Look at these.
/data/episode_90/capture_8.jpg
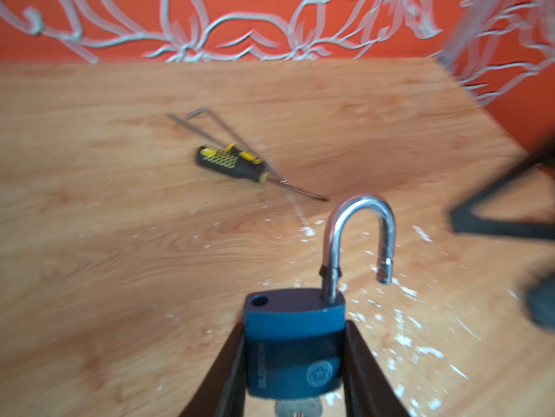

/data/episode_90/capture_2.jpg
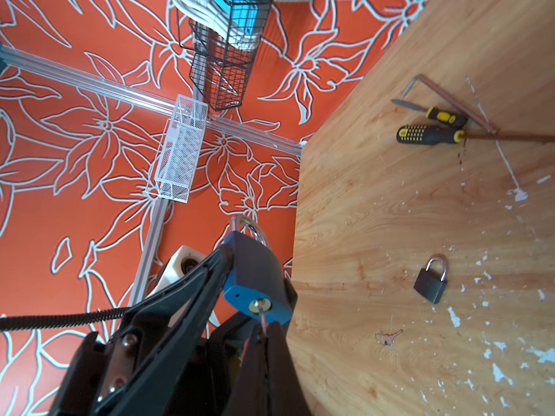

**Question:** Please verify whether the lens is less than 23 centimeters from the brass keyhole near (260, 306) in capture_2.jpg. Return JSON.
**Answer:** {"value": true}

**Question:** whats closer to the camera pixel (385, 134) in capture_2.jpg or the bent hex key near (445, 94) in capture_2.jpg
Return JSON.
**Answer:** {"value": "bent hex key near (445, 94) in capture_2.jpg"}

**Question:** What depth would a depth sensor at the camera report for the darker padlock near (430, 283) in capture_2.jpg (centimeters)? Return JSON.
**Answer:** {"value_cm": 30.2}

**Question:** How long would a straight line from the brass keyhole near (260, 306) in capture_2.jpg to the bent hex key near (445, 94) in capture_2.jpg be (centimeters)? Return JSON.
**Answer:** {"value_cm": 39.3}

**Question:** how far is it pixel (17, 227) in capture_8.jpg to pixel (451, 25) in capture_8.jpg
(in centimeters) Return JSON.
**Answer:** {"value_cm": 93.3}

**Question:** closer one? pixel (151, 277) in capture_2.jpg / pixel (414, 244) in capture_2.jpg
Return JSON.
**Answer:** {"value": "pixel (414, 244) in capture_2.jpg"}

